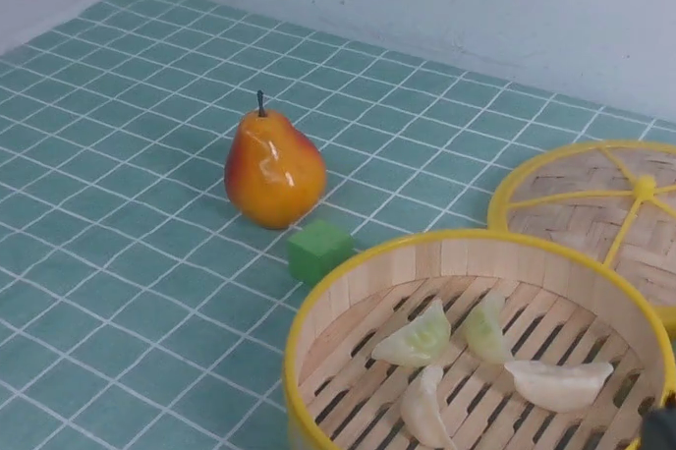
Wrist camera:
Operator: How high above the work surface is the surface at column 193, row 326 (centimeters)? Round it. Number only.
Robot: 0
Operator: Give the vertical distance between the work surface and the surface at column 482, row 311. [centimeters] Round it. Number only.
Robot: 4
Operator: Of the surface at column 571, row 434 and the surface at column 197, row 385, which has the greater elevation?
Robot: surface at column 571, row 434
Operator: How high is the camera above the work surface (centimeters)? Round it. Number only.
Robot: 44
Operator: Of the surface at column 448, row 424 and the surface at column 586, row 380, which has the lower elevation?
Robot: surface at column 448, row 424
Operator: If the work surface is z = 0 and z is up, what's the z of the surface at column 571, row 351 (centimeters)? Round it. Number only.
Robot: 3
